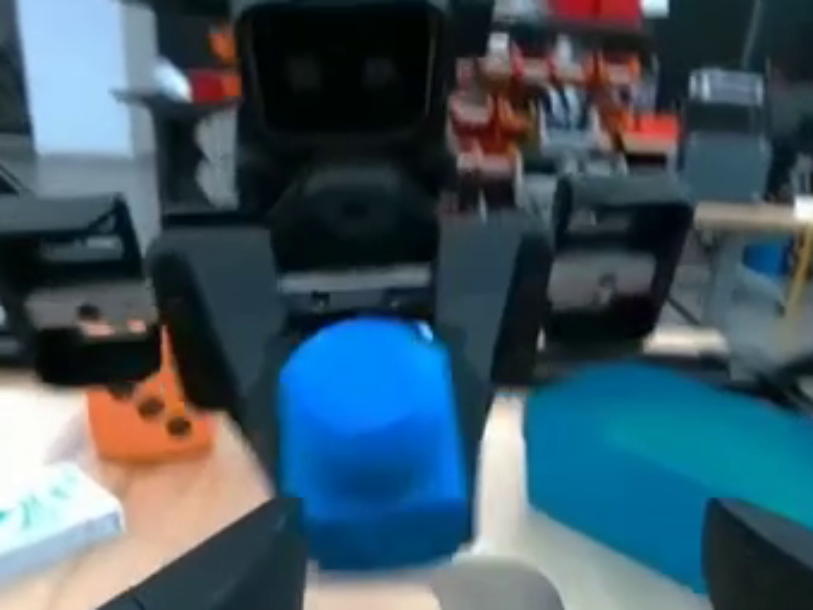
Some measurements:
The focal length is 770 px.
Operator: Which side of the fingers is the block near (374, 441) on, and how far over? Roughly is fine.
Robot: 2 centimetres left, approximately.
